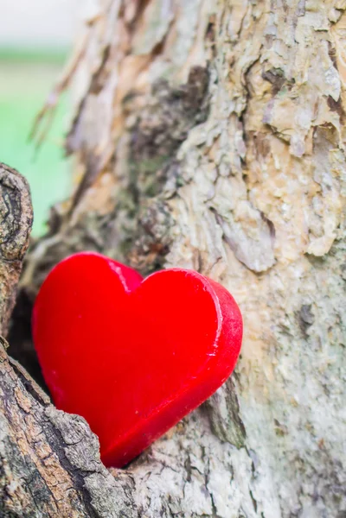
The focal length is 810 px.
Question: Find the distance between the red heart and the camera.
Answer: Maybe 279 millimeters.

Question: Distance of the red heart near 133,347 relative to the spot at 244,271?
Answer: It's about 50 millimeters.

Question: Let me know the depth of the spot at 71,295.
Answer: It's about 298 millimeters away.

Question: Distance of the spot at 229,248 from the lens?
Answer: It's about 300 millimeters away.

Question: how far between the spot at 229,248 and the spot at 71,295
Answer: Roughly 61 millimeters in a straight line.

